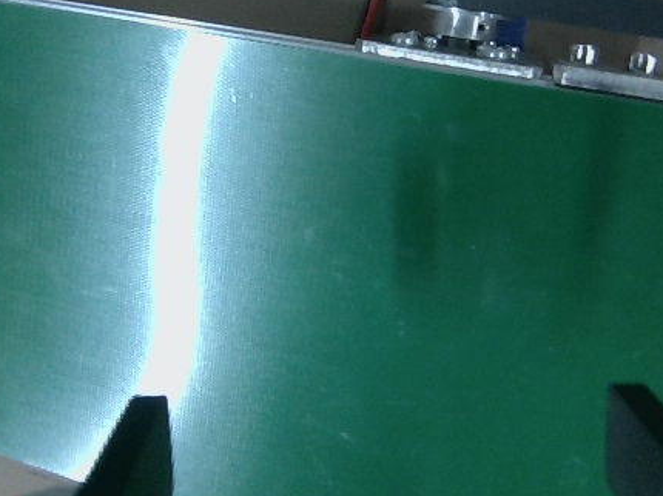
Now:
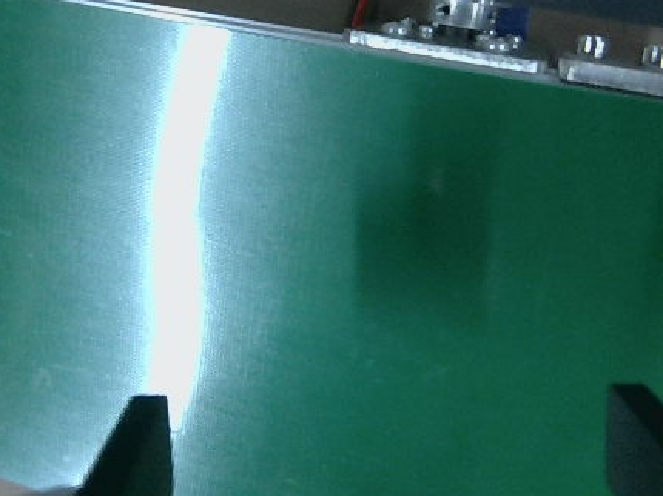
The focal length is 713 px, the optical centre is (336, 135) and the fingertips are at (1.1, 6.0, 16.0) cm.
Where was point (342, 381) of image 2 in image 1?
[342, 374]
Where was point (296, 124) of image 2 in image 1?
[305, 126]
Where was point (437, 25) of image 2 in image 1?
[440, 36]
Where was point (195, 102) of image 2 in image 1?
[206, 106]
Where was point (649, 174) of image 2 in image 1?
[638, 169]
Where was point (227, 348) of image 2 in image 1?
[227, 343]
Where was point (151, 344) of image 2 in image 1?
[153, 336]
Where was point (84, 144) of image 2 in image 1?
[90, 144]
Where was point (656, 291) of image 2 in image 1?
[652, 277]
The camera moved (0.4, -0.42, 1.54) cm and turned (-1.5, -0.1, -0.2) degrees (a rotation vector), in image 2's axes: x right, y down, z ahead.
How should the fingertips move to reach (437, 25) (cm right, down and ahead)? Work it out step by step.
Same point in image 1: (440, 36)
Lens distortion: small
Without the rotation = (440, 36) rotated by (1.5, 0.1, 0.2) degrees = (442, 17)
Shift in y = 17 - 25 = -8 px, too small to triangulate
Depth by eye ≈ 19.5 cm
Right of the camera = (x - centre x) · depth / focal length = (437 - 336) · 19.5 / 713 = 2.8 cm
Down from the camera = (y - centre y) · depth / focal length = (25 - 135) · 19.5 / 713 = -3.0 cm
From the fingertips = (right, down, depth) - fingertips = (2.8, -3.0, 19.5) - (1.1, 6.0, 16.0) = (1.7, -9.0, 3.5) cm
Between the fingers? no
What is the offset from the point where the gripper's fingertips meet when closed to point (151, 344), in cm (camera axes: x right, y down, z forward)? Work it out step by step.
Same point in image 1: (153, 336)
Lens distortion: small
Without the rotation = (153, 336) rotated by (1.5, 0.1, 0.2) degrees = (155, 315)
Shift in y = 315 - 344 = -29 px
Pixels from centre = 315 - 135 = 180 px
Depth = (focal length · move down - pixels from centre · move ahead) / shift = (713 · (-0.42) - 180 · 1.54) / (-29) = (-299.46 - 277.2) / (-29) = -576.66 / (-29) = 19.9 cm
Right of the camera = (x - centre x) · depth / focal length = (151 - 336) · 19.9 / 713 = -5.2 cm
Down from the camera = (y - centre y) · depth / focal length = (344 - 135) · 19.9 / 713 = 5.8 cm
From the fingertips = (right, down, depth) - fingertips = (-5.2, 5.8, 19.9) - (1.1, 6.0, 16.0) = (-6.3, -0.2, 3.9) cm
Between the fingers? no
